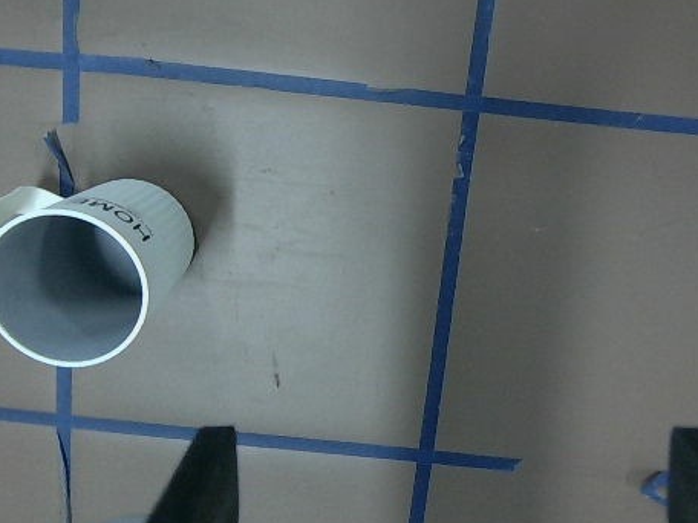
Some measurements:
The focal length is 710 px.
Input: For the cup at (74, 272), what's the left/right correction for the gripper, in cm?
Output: Looks like 21 cm left.
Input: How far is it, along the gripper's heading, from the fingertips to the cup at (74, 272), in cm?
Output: 26 cm.
